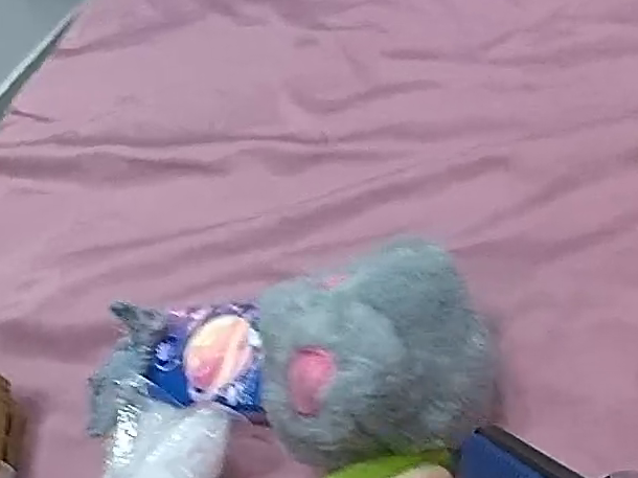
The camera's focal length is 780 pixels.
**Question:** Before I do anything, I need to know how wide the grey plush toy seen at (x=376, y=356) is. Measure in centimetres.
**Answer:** about 8.0 cm

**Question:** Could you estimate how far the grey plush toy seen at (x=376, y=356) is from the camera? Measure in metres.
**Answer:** about 0.231 m

